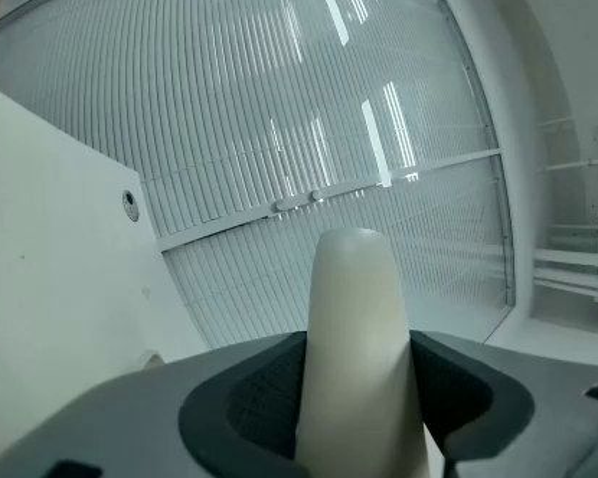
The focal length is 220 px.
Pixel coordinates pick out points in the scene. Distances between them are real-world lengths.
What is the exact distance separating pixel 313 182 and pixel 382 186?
0.841 feet

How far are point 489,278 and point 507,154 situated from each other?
2.652 ft

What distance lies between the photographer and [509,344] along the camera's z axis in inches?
40.69

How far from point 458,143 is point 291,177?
85.1 centimetres

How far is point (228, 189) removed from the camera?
0.58 m

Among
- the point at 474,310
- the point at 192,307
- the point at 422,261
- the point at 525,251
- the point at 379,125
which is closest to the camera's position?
the point at 192,307

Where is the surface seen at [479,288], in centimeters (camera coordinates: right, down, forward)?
(94.5, 29.3, 89.8)

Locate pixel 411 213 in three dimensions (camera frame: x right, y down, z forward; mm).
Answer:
(421, -95, 742)

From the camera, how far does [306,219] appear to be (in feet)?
2.11

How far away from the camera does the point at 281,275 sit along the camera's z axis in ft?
2.10

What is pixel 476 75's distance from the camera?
0.81 metres

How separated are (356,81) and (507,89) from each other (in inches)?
54.24

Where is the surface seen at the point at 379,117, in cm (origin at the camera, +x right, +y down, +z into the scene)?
(27.2, -44.3, 67.5)

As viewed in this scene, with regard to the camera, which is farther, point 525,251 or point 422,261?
point 525,251

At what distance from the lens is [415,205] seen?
745 mm

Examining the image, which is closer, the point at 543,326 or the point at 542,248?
the point at 543,326

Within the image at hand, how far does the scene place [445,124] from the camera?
0.77 meters

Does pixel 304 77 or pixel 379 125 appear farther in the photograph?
pixel 379 125

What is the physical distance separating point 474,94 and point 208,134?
1396mm

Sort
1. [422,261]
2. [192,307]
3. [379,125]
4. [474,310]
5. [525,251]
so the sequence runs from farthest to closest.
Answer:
[525,251] → [474,310] → [422,261] → [379,125] → [192,307]

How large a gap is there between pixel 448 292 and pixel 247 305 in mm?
848

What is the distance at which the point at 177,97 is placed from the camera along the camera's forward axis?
51.9 cm

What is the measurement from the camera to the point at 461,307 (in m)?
0.86
